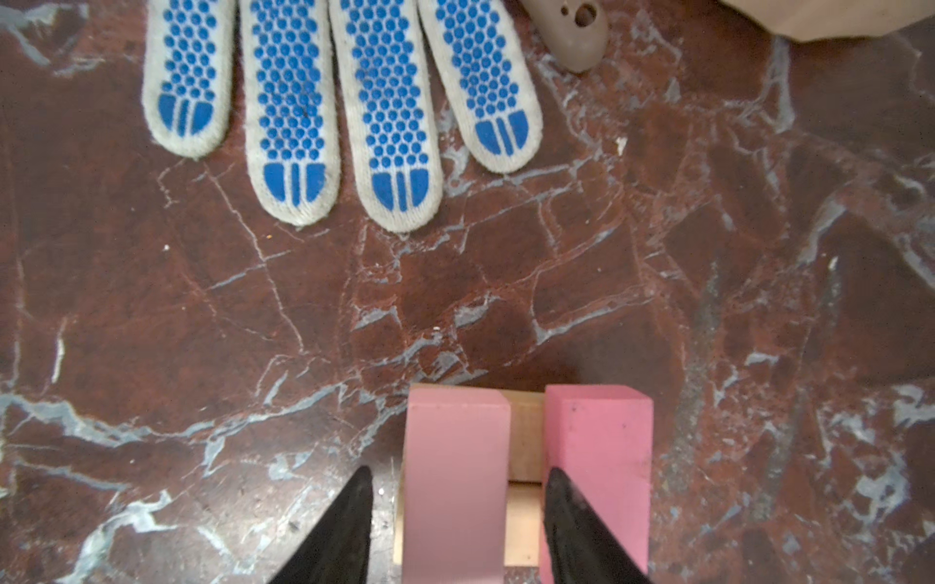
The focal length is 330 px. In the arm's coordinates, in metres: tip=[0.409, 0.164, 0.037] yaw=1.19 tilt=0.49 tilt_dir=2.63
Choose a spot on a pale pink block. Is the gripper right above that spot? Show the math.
Pale pink block: at (456, 456)
Where the gripper would land: (451, 483)
Offset right in the picture ≈ 0.001 m
Offset up in the picture ≈ 0.008 m
Picture right, in the arm's axes = (cos(yaw), sin(yaw)) = (cos(1.19), sin(1.19)) = (0.372, 0.928)
Picture up, in the arm's axes = (-sin(yaw), cos(yaw)) = (-0.928, 0.372)
Move = offset right × picture right + offset up × picture up = 0.001 × (0.372, 0.928) + 0.008 × (-0.928, 0.372) = (-0.007, 0.004) m
Goal = tip + move = (0.409, 0.164) + (-0.007, 0.004) = (0.402, 0.168) m
Distance to move = √((-0.007)² + 0.004²) = 0.008 m
Lined up (within 0.02 m)? 0.008 < 0.02, so yes
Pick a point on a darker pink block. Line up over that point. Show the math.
Darker pink block: at (597, 434)
Where the gripper would land: (451, 483)
Offset right in the picture ≈ 0.043 m
Offset up in the picture ≈ 0.013 m
Picture right, in the arm's axes = (cos(yaw), sin(yaw)) = (cos(1.19), sin(1.19)) = (0.372, 0.928)
Picture up, in the arm's axes = (-sin(yaw), cos(yaw)) = (-0.928, 0.372)
Move = offset right × picture right + offset up × picture up = 0.043 × (0.372, 0.928) + 0.013 × (-0.928, 0.372) = (0.004, 0.045) m
Goal = tip + move = (0.409, 0.164) + (0.004, 0.045) = (0.413, 0.209) m
Distance to move = √(0.004² + 0.045²) = 0.045 m
Lined up before the move (within 0.02 m)? 0.045 ≥ 0.02, so no
